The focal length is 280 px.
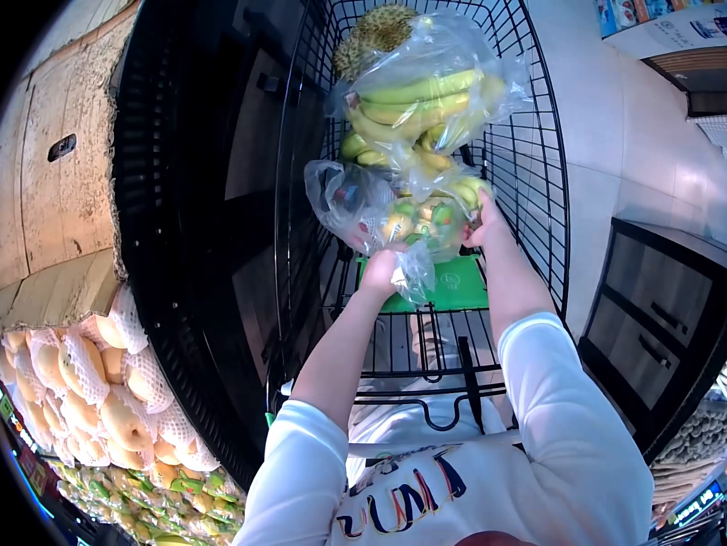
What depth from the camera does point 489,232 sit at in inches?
19.56

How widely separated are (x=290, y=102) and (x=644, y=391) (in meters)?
1.770

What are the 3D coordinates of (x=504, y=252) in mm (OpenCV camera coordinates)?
(233, -34, 422)

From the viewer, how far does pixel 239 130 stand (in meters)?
0.426

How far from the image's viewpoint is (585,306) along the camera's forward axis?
1256 millimetres

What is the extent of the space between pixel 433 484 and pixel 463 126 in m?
0.607

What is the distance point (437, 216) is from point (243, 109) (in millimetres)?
449

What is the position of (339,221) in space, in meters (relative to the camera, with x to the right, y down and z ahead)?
(-0.045, -0.095, 0.511)

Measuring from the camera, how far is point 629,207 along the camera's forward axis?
1.063 metres

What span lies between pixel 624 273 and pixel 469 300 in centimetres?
124.0

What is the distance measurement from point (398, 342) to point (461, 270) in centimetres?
39.0

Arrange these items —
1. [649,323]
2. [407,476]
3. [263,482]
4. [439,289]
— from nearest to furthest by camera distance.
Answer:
[263,482] → [407,476] → [439,289] → [649,323]

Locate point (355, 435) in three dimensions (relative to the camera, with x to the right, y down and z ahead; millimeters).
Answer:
(-29, 379, 581)

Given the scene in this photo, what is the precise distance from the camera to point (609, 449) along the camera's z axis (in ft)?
0.386

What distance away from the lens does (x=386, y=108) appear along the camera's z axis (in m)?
0.472

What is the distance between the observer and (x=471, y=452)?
0.262 meters

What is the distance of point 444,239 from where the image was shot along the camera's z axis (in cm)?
56.2

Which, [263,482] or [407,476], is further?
[407,476]

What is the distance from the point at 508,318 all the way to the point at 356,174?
1.444ft

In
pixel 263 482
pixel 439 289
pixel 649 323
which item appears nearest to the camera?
pixel 263 482

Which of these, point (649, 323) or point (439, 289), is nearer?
point (439, 289)

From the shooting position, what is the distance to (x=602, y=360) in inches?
42.93
